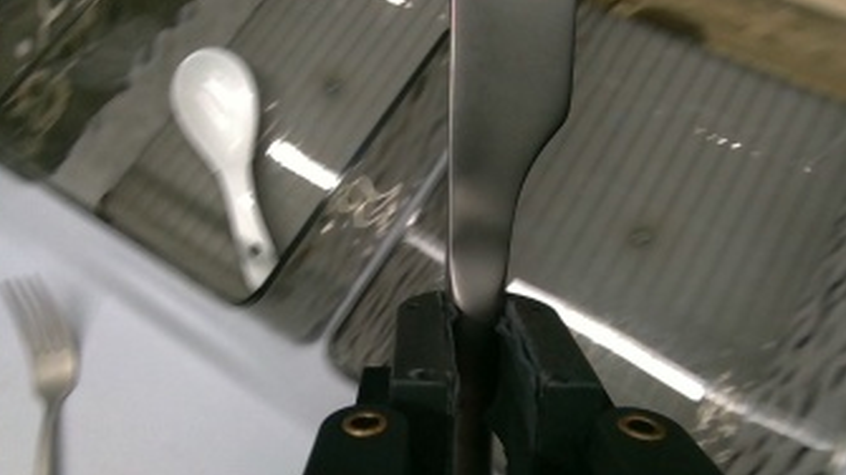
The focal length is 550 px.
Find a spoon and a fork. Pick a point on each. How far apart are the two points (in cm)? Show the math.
Spoon: pixel (213, 87), depth ≈ 28.8 cm
Fork: pixel (44, 327), depth ≈ 28.4 cm
Gap in the image plane ≈ 15.3 cm
Depth gap = 28.8 - 28.4 = 0.4 cm
Straight-line distance = √(gap in the image plane² + depth gap²) = √(15.3² + 0.4²) = 15.3 cm
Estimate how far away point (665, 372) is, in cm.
24.3
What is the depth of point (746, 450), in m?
0.223
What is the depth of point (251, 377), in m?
0.263
